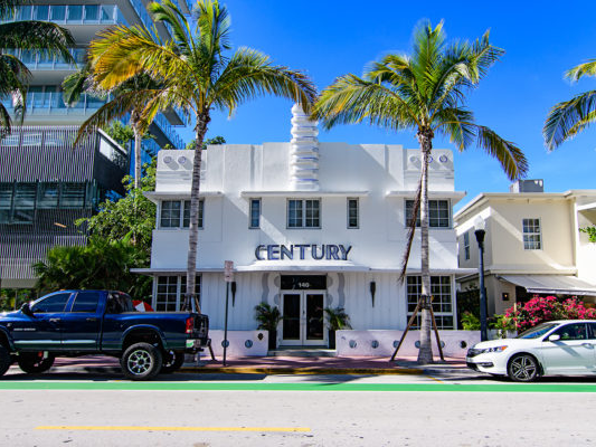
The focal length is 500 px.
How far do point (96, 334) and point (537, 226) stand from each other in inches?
685

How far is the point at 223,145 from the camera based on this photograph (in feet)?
62.1

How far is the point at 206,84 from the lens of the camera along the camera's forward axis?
14.0m

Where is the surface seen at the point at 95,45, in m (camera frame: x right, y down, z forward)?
(-5.32, -4.69, 13.25)

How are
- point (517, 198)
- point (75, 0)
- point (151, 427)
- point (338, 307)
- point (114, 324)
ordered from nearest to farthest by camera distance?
point (151, 427), point (114, 324), point (338, 307), point (517, 198), point (75, 0)

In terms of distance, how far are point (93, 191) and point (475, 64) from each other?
18619mm

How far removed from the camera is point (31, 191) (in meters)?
24.7

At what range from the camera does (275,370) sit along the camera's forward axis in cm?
1294

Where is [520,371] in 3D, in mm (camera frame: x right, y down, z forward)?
(4983, 3318, 11322)

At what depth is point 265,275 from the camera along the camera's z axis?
17.8m

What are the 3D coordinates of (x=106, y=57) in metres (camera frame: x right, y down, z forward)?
(-4.93, -4.28, 13.00)

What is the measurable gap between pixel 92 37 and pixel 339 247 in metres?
28.2

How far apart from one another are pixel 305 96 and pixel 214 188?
5831mm

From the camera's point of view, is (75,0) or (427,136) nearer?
(427,136)

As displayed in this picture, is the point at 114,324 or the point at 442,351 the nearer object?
the point at 114,324

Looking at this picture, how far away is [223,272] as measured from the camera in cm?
1755

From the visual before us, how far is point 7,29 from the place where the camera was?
14.6m

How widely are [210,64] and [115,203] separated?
12289mm

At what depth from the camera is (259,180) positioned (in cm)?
1864

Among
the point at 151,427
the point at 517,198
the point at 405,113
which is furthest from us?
the point at 517,198

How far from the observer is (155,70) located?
46.6 ft

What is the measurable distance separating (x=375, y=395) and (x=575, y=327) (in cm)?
553
